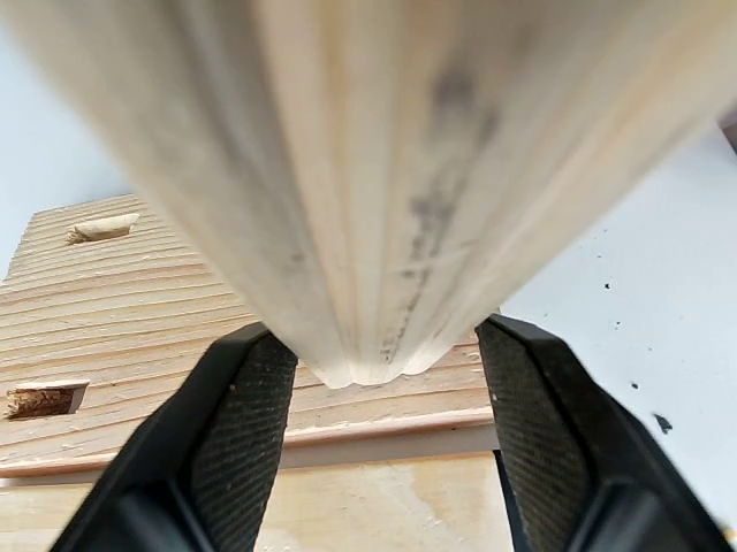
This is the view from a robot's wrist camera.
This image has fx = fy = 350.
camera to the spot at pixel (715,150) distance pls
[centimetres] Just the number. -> 17.7
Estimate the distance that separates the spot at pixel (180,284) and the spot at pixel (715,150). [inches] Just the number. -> 10.5
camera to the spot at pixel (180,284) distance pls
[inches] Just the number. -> 5.8
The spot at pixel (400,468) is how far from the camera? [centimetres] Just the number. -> 10.8
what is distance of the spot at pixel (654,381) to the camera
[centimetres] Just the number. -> 13.0
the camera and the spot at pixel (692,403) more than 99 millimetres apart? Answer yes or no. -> yes
